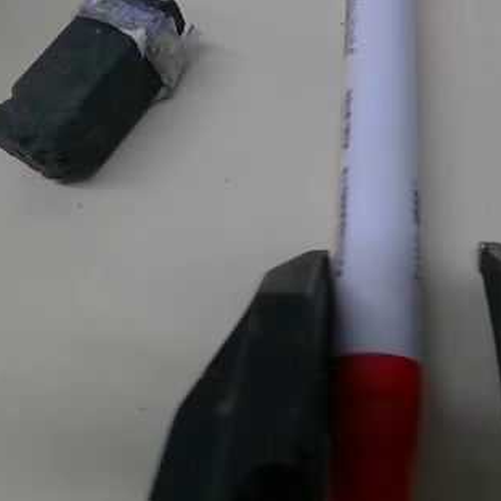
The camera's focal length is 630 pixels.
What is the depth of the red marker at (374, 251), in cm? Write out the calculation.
Real size ≈ 1.4 cm
Edge pixels: (334, 251), (418, 253)
Size in pixels = √((418 - 334)² + (253 - 251)²) = 84 px
Distance = focal length × real size / size in pixels = 630 × 1.4 / 84 = 10.5 cm
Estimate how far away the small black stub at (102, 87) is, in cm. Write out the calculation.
Real size ≈ 2.2 cm
Edge pixels: (50, 44), (139, 119)
Size in pixels = √((139 - 50)² + (119 - 44)²) = 116 px
Distance = focal length × real size / size in pixels = 630 × 2.2 / 116 = 11.9 cm
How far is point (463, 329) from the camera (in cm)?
11.0
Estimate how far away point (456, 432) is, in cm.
10.0
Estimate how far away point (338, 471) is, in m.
0.084
